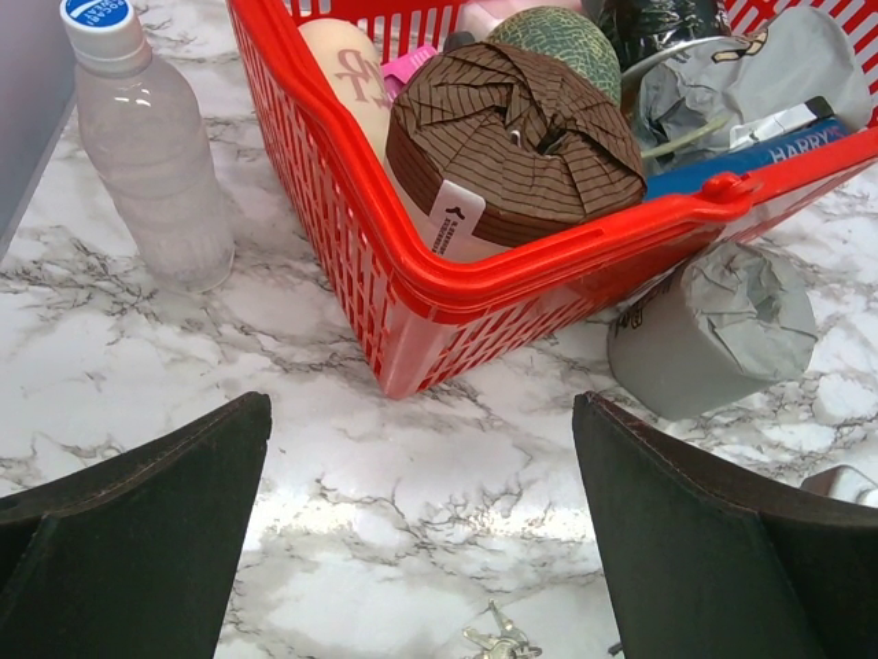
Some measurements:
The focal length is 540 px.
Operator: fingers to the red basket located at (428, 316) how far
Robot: Distance from the claw tips to the red basket is estimated at 4.7 cm.
